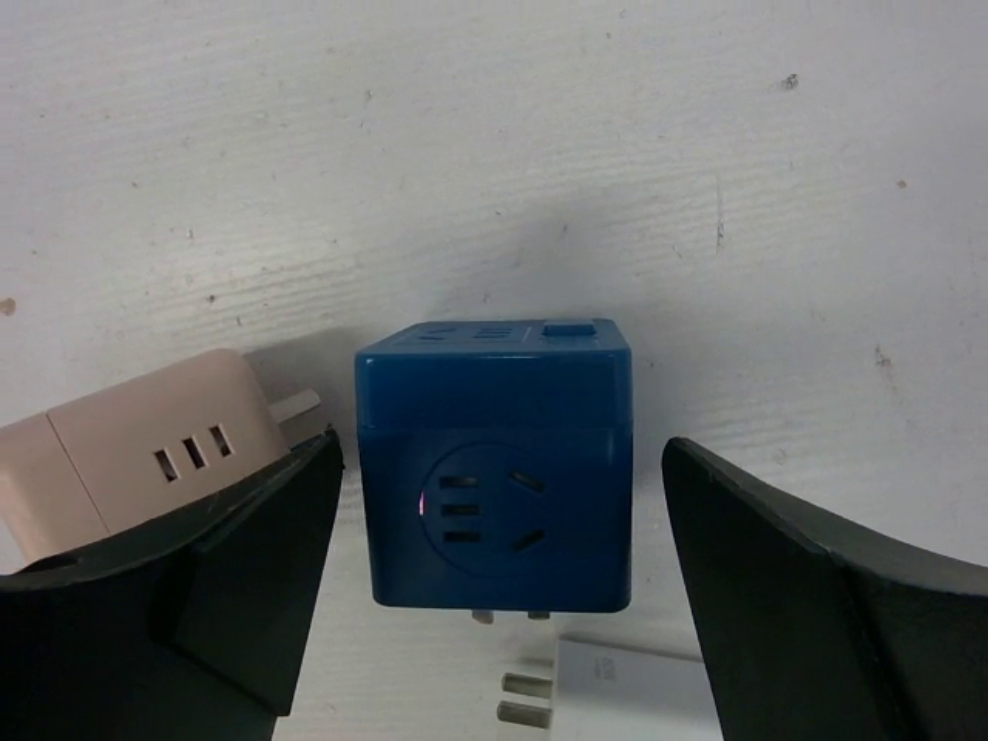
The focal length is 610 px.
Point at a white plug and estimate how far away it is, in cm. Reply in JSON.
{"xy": [609, 693], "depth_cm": 17.4}
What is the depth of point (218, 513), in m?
0.10
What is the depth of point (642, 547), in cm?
19.0
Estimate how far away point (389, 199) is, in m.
0.18
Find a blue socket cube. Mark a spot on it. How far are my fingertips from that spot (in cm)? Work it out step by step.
Where the fingertips would meet: at (500, 453), depth ≈ 14.9 cm
Blue socket cube: at (496, 423), depth ≈ 12.5 cm
Forward = object depth - fingertip depth = 12.5 - 14.9 = -2.4 cm
Right of the fingertips ≈ -0.1 cm
Down from the fingertips ≈ -0.9 cm
Distance = sqrt(forward^2 + right^2 + down^2) = sqrt((-2.4)^2 + (-0.1)^2 + (-0.9)^2) = 2.6 cm
